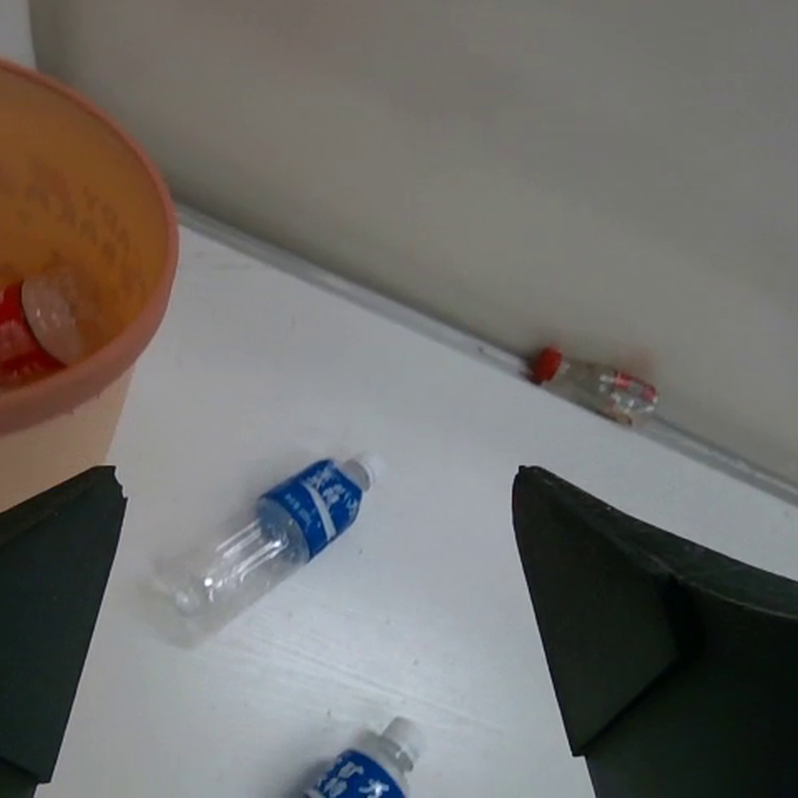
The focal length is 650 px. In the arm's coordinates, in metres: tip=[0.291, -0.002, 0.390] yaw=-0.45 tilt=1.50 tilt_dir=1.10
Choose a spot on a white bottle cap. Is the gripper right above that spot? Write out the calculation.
White bottle cap: pixel (404, 732)
Where the gripper would land: (126, 725)
Error right in the image ≈ 0.191 m
Error up in the image ≈ 0.001 m
Image right, in the arm's axes = (cos(yaw), sin(yaw)) = (cos(-0.45), sin(-0.45)) = (0.900, -0.435)
Image up, in the arm's axes = (-sin(yaw), cos(yaw)) = (0.435, 0.900)
Move = error right × image right + error up × image up = 0.191 × (0.900, -0.435) + 0.001 × (0.435, 0.900) = (0.172, -0.082) m
Goal = tip + move = (0.291, -0.002) + (0.172, -0.082) = (0.463, -0.084) m
Length of the move = √(0.172² + (-0.082)²) = 0.191 m
Lined up (within 0.02 m)? 0.191 ≥ 0.02, so no
